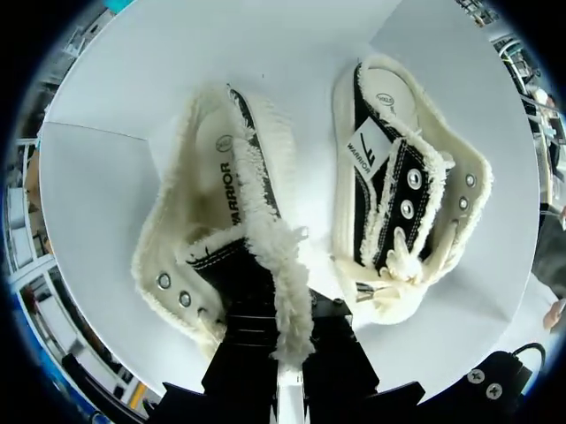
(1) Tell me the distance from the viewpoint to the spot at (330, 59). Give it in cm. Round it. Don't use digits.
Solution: fourteen centimetres
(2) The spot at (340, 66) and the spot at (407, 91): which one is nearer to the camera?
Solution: the spot at (407, 91)
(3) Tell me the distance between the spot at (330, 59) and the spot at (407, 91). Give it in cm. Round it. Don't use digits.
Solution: nine centimetres
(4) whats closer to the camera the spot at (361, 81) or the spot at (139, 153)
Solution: the spot at (361, 81)
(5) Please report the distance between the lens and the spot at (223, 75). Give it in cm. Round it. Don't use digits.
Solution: thirteen centimetres
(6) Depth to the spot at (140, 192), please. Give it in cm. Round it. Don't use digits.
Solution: twelve centimetres
